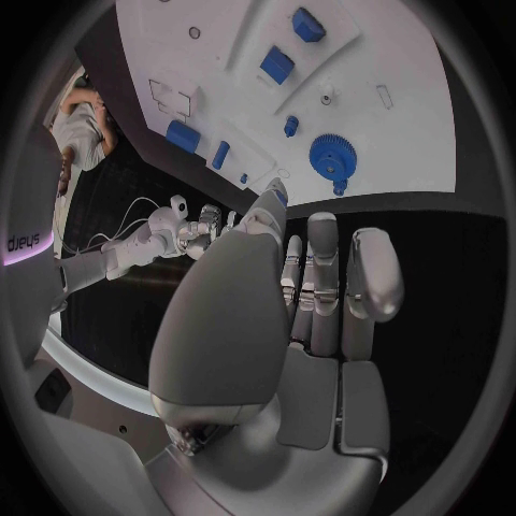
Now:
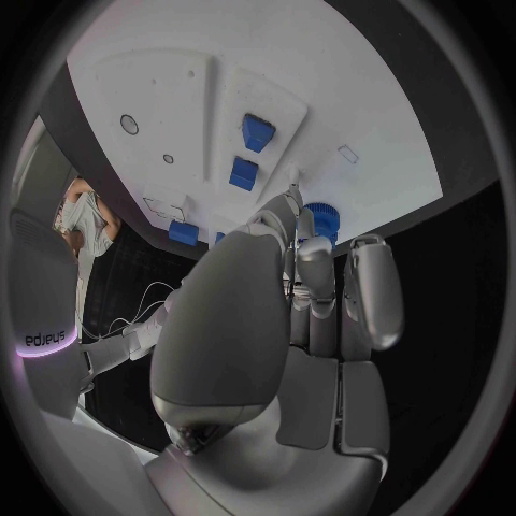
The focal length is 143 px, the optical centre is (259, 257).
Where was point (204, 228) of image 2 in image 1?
[207, 136]
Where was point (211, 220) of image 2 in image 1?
[217, 126]
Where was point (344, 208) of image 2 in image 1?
[364, 153]
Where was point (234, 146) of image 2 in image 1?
[276, 34]
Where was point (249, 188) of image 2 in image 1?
[280, 81]
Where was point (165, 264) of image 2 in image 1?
[152, 186]
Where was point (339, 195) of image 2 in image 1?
[363, 136]
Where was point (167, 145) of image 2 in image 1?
[199, 16]
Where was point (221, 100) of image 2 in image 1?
out of view
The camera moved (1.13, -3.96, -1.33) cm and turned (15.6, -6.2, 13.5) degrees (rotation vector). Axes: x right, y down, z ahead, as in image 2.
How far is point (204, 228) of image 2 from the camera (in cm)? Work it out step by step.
In image 1: (207, 136)
Lens distortion: too large to triangulate
Depth ≈ 27.5 cm
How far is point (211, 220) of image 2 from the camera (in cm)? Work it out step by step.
In image 1: (217, 126)
Lens distortion: too large to triangulate
Depth ≈ 21.9 cm
